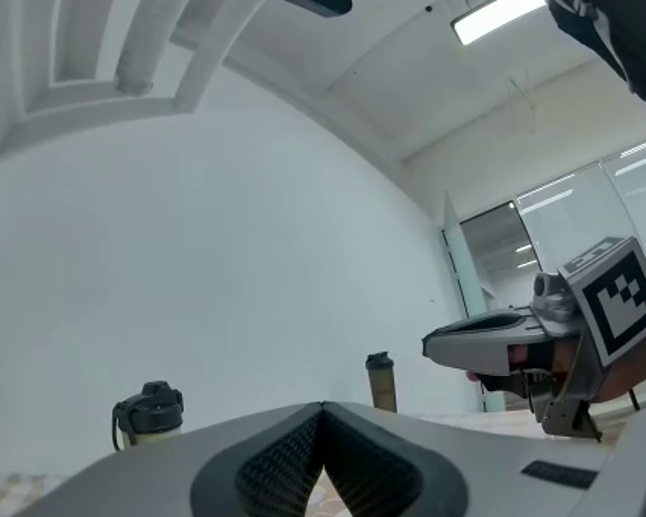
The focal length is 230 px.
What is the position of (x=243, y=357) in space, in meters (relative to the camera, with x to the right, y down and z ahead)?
(-0.221, 0.268, 0.573)

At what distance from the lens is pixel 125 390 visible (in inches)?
13.74

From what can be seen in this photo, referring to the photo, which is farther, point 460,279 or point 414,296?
point 460,279

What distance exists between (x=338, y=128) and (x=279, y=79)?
28.53 inches

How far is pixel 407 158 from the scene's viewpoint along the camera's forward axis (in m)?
2.930

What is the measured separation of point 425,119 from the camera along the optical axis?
95.98 inches

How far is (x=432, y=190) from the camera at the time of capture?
2702 mm

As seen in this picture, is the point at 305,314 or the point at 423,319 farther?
the point at 423,319

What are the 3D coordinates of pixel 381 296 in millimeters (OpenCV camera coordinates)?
(312, 200, 1183)

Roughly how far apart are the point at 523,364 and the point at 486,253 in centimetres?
344.2

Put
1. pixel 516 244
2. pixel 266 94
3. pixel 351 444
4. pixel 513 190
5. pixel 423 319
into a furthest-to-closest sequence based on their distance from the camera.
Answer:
pixel 516 244 > pixel 513 190 > pixel 423 319 > pixel 266 94 > pixel 351 444

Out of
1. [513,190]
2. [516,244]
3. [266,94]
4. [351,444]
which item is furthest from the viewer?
[516,244]

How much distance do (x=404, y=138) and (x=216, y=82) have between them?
94.50 inches

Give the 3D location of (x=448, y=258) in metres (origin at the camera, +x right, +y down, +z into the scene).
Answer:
(1.469, -0.022, 2.493)

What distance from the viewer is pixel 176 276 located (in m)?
0.538

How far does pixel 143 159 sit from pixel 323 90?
1959mm

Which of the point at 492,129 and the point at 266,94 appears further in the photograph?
the point at 492,129

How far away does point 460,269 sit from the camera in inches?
92.52

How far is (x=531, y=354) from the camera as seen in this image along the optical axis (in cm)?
11.3

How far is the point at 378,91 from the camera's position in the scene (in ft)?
7.020

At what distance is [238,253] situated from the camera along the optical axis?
69.8 cm

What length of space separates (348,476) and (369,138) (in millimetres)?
2939

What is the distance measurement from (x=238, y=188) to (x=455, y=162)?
282.0 centimetres
